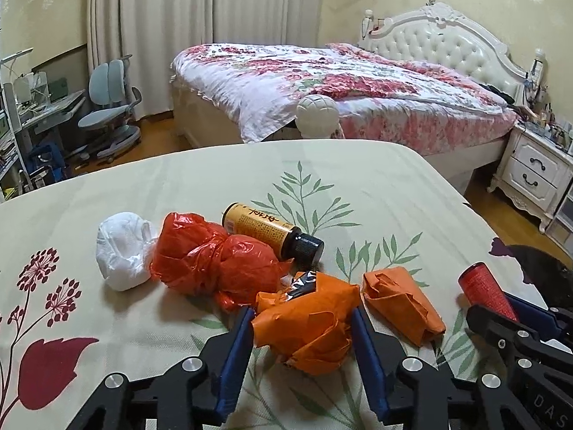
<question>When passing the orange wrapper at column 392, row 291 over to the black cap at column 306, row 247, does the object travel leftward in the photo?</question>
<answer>yes</answer>
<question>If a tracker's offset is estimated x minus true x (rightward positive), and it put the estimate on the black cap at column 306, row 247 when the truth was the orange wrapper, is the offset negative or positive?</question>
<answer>negative</answer>
